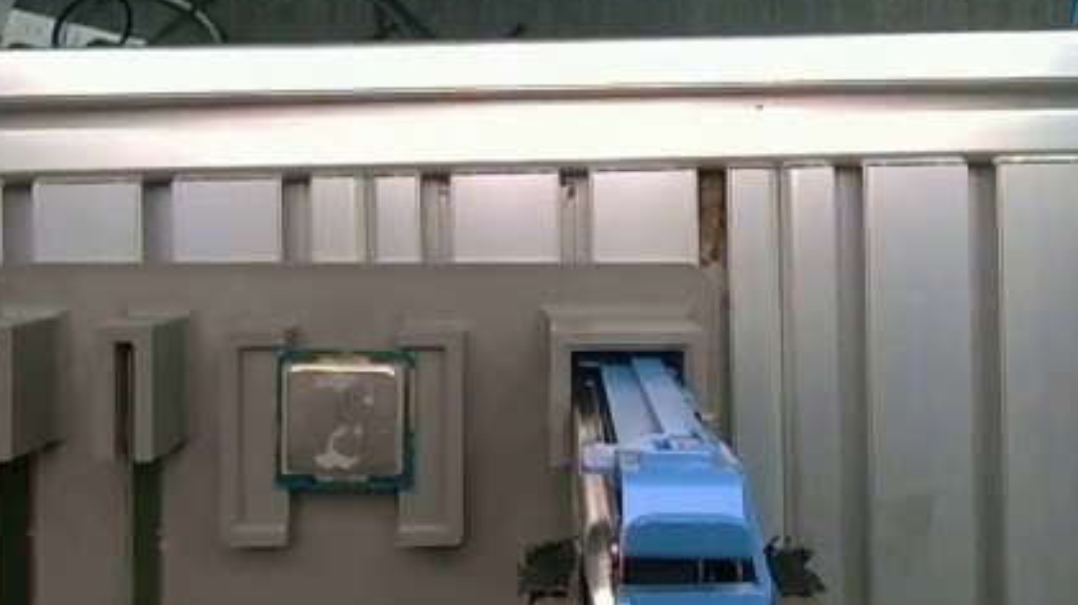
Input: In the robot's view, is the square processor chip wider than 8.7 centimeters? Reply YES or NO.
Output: NO.
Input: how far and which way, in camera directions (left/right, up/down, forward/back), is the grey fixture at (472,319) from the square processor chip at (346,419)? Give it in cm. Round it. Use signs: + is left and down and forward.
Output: (-3, -3, 1)
